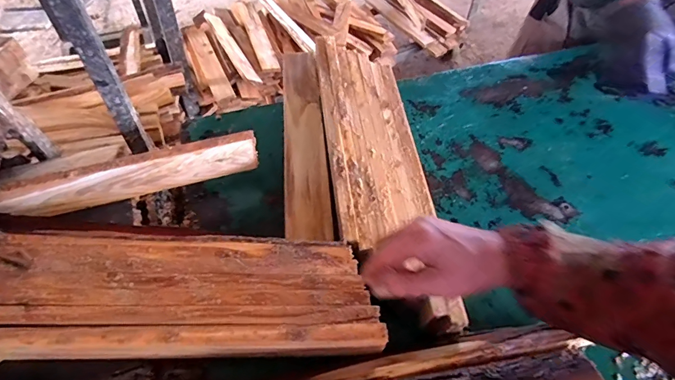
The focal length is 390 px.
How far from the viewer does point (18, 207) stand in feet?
1.713

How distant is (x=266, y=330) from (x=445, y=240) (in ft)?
0.722

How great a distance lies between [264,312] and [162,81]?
93.3cm

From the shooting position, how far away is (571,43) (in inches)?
40.54

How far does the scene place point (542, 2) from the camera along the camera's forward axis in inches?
39.08

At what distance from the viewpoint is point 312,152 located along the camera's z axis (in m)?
0.694

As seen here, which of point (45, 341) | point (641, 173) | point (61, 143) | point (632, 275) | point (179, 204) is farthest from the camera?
point (61, 143)

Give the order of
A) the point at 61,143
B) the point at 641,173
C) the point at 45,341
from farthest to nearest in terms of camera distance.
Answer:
the point at 61,143
the point at 641,173
the point at 45,341

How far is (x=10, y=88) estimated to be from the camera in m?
1.214

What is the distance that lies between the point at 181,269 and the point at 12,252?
0.196 metres

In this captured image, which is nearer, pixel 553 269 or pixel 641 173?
pixel 553 269

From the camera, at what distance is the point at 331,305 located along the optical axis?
1.493 ft

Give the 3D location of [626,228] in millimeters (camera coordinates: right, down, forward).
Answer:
(443, 59, 628)

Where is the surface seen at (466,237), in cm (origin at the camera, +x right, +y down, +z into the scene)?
(11.5, 4.2, 35.9)

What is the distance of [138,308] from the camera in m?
0.437

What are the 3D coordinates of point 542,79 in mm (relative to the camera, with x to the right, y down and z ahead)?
(437, -238, 854)

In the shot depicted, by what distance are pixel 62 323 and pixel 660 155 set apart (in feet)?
3.183

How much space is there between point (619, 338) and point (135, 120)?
2.681 feet

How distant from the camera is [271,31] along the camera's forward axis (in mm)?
1716

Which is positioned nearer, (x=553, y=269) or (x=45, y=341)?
(x=553, y=269)

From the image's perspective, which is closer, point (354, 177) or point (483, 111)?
point (354, 177)

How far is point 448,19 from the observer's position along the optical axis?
6.518 ft

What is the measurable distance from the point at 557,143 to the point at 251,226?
1.917 ft
